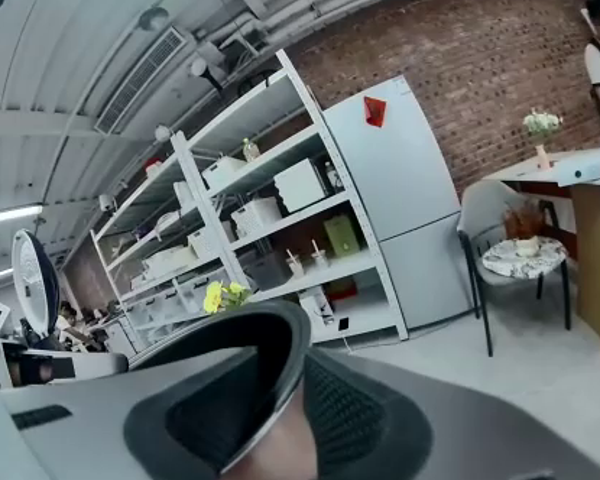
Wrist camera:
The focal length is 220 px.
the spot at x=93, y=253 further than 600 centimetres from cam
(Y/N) N
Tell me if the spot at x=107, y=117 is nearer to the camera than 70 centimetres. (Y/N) N
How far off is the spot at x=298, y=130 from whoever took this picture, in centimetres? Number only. 180.0
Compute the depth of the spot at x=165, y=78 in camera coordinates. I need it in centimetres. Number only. 140.9
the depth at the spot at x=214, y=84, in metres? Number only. 1.482
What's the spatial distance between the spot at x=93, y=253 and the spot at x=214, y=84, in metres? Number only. 4.139
